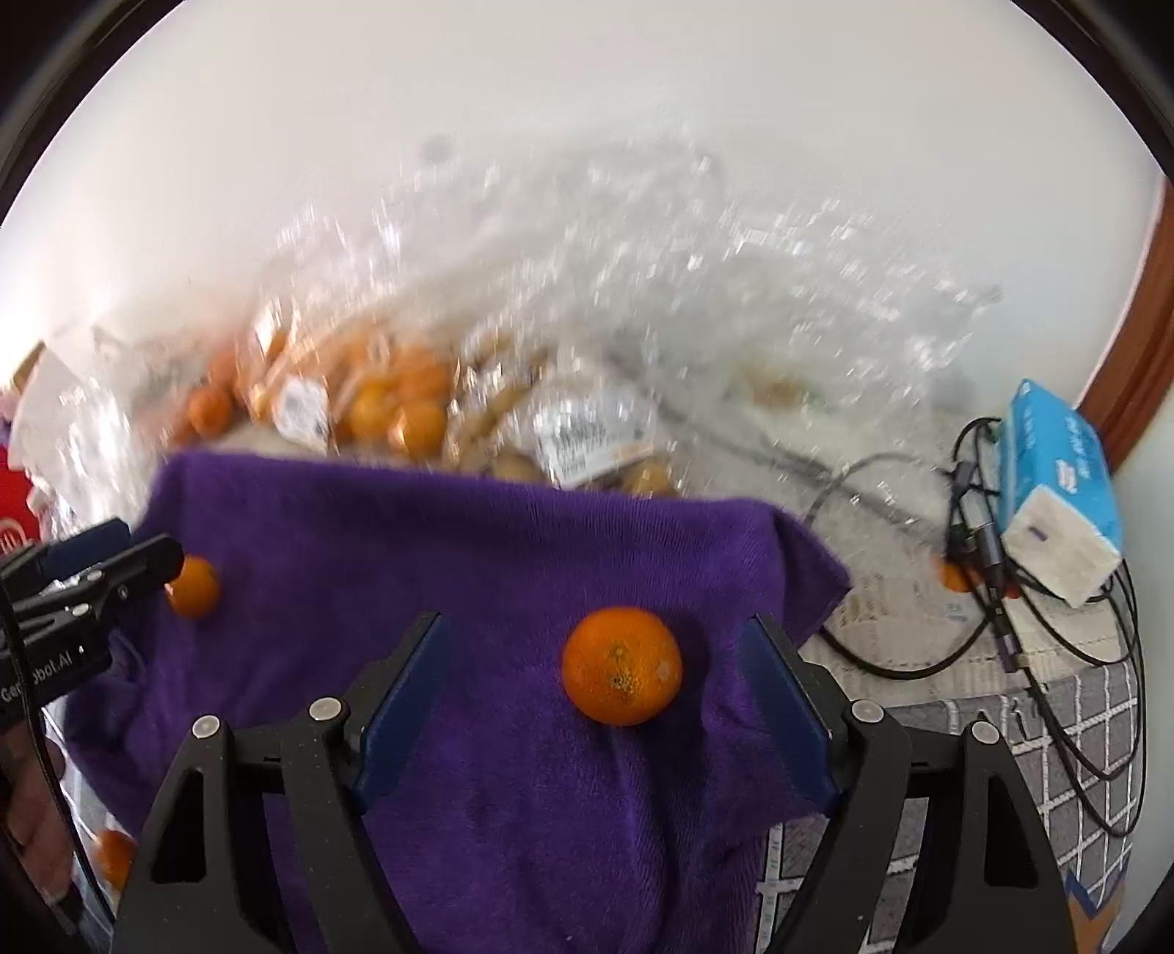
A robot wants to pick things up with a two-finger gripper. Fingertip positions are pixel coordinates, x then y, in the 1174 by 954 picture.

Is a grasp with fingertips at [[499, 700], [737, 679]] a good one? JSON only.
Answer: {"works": false, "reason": "blocked"}

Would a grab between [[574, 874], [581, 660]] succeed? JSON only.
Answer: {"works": false, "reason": "finger_hits_object"}

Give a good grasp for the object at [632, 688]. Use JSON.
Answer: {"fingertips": [[617, 777], [619, 583]]}

